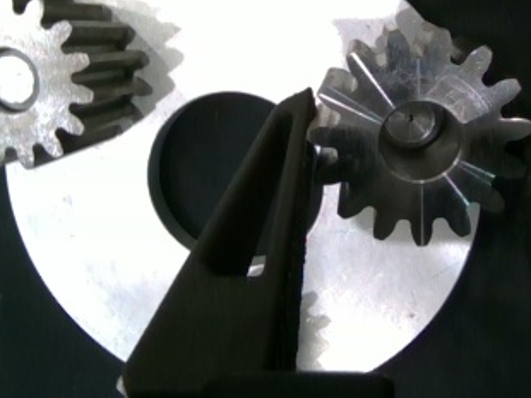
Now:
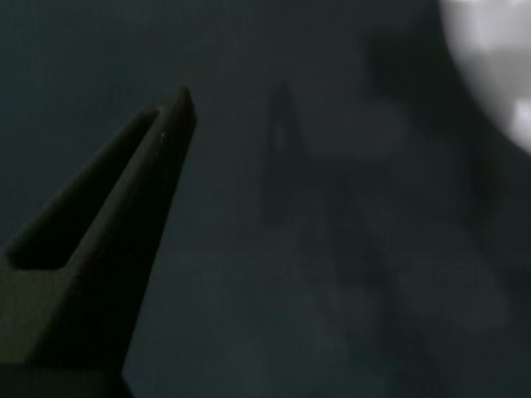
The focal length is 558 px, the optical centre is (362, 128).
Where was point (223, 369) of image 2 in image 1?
out of view
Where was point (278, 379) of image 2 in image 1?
out of view
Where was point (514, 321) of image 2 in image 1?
out of view
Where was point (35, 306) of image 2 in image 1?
on the gripper
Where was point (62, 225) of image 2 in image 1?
on the gripper
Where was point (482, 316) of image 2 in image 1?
out of view
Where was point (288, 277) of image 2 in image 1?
out of view
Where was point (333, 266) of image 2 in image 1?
out of view
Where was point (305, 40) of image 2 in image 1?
out of view
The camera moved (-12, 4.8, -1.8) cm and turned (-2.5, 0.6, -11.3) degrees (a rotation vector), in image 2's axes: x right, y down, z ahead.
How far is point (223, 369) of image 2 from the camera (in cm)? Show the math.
Same point in image 1: out of view, so can't triangulate
Estimated depth: about 22.0 cm
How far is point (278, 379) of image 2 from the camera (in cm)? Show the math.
Same point in image 1: out of view, so can't triangulate
Estimated depth: about 21.9 cm
